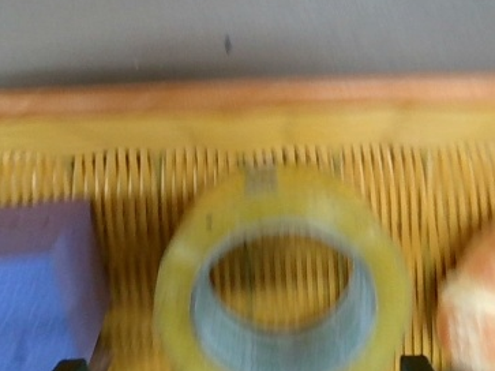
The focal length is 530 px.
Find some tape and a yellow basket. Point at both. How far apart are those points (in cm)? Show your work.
Tape: pixel (310, 368), depth ≈ 24.9 cm
Yellow basket: pixel (446, 153), depth ≈ 26.0 cm
Gap across the image ≈ 12.3 cm
Depth gap = 26.0 − 24.9 = 1.1 cm
Total distance = √(gap across the image² + depth gap²) = √(12.3² + 1.1²) = 12.3 cm
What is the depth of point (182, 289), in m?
0.221
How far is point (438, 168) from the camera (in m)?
0.263
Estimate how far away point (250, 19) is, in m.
0.252
